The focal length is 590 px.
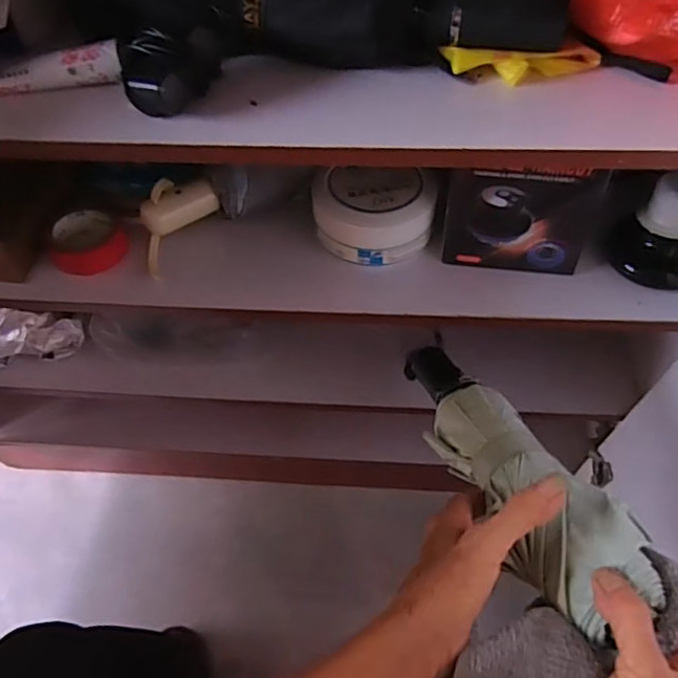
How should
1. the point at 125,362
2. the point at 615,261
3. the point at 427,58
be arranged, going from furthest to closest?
the point at 125,362, the point at 615,261, the point at 427,58

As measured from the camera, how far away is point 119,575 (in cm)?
79.6

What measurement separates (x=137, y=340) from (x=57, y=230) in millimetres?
167

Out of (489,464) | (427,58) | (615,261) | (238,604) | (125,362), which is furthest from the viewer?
(238,604)

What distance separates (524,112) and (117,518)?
74.0 cm

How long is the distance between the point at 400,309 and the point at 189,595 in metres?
0.542

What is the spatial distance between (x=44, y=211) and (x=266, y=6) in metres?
0.289

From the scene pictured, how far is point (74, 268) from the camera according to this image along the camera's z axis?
19.66 inches

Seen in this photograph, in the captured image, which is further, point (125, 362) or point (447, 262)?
point (125, 362)

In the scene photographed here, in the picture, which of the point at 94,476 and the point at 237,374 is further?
the point at 94,476

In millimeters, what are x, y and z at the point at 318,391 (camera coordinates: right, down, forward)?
(-23, 59, 662)

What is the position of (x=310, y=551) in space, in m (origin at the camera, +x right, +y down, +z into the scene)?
(-0.038, 0.285, 0.792)

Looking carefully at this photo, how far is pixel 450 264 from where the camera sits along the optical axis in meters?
0.488

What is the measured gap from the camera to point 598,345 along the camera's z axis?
1.967ft

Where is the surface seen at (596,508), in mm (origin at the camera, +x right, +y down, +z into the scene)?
(155, 102, 353)

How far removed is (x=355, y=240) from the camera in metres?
0.477

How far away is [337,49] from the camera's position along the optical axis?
35.3 centimetres

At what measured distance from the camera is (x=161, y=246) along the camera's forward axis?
511mm

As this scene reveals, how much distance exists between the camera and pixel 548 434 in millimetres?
744

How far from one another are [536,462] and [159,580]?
0.598 m

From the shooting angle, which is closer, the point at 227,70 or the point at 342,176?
the point at 227,70

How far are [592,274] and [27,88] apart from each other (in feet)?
1.400

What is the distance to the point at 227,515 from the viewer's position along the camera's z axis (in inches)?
32.43
